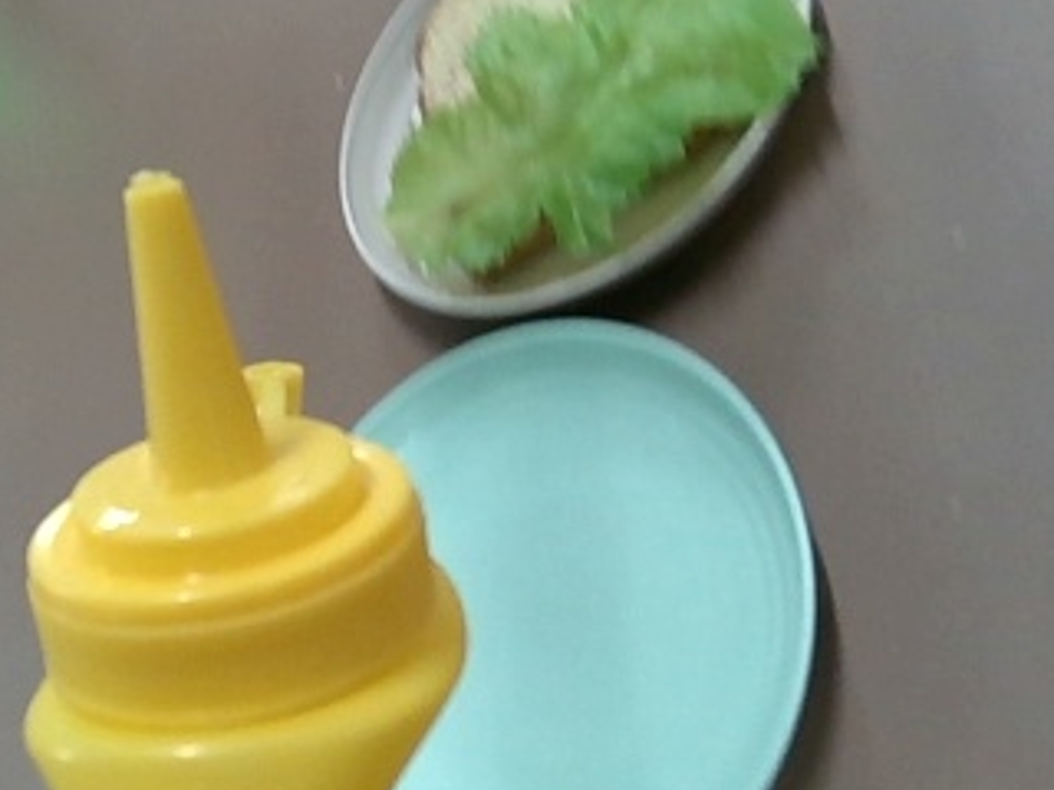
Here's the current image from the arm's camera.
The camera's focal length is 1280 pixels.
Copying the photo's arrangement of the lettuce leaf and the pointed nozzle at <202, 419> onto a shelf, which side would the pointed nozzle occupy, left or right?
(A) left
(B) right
(A) left

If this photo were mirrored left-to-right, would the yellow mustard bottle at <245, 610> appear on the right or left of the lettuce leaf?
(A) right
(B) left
(A) right

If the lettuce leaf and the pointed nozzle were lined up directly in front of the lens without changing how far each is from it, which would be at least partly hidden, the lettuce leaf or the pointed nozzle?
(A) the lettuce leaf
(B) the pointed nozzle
(A) the lettuce leaf

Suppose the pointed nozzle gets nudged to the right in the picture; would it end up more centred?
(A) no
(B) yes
(B) yes

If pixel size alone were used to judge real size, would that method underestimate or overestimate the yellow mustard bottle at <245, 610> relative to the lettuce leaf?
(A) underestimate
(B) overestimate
(B) overestimate

